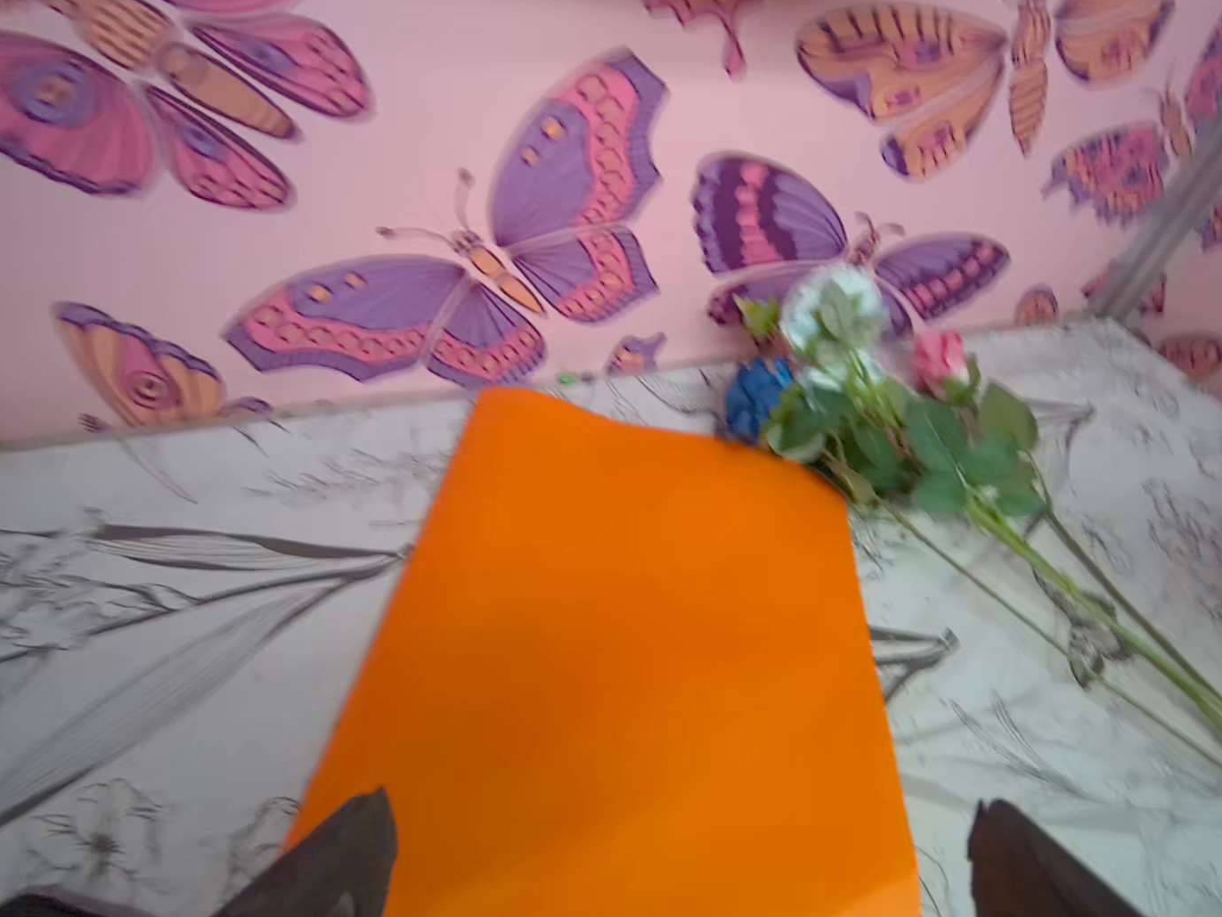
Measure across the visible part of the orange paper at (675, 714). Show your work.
Physical span ≈ 28.4 cm
Endpoints: (342, 714), (883, 714)
Span in pixels = 883 - 342 = 541 px
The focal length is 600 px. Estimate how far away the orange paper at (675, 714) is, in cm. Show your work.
Distance = focal length · physical span / span in pixels = 600 · 28.4 / 541 = 31.5 cm
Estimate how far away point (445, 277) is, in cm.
43.5
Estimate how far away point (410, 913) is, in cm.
25.0
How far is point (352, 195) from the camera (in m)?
0.381
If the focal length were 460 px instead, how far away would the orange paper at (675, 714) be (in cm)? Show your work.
Distance = focal length · physical span / span in pixels = 460 · 28.4 / 541 = 24.1 cm
